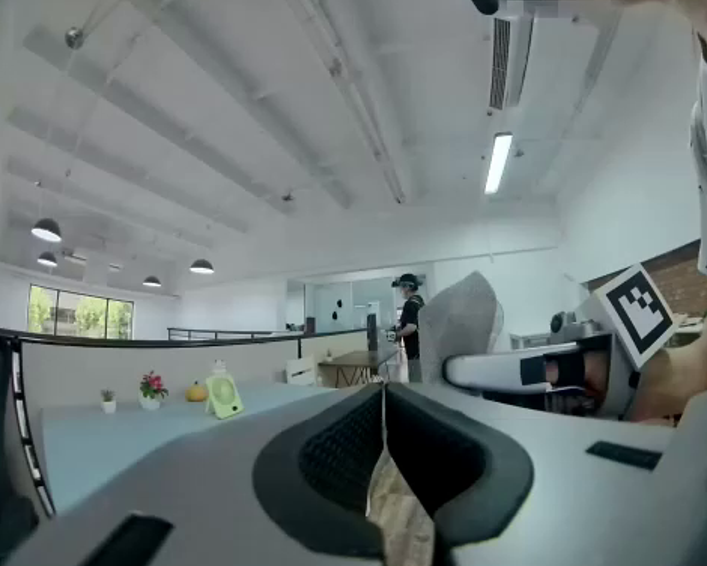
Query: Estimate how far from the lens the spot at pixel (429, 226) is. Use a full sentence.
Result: The range from the camera to the spot at pixel (429, 226) is 3.98 metres.
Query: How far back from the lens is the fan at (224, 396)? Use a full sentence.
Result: The z-distance from the camera to the fan at (224, 396) is 0.79 metres.
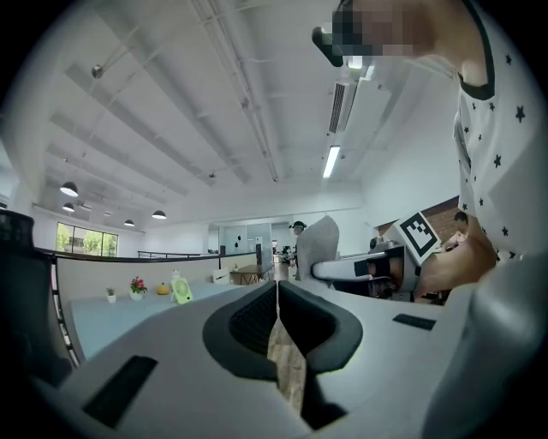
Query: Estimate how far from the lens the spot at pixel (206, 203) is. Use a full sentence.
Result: The range from the camera to the spot at pixel (206, 203) is 4.78 metres.
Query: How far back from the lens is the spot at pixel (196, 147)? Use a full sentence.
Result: The z-distance from the camera to the spot at pixel (196, 147) is 2.84 metres.
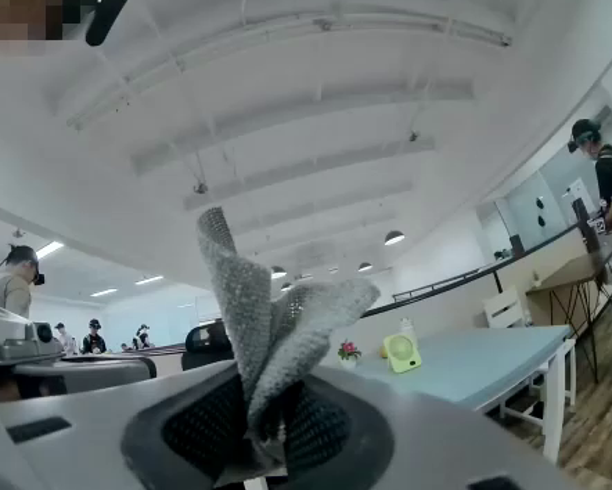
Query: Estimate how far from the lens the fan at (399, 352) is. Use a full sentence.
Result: The range from the camera to the fan at (399, 352) is 0.81 metres.
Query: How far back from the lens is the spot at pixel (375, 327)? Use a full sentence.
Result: The z-distance from the camera to the spot at pixel (375, 327) is 1.22 metres.
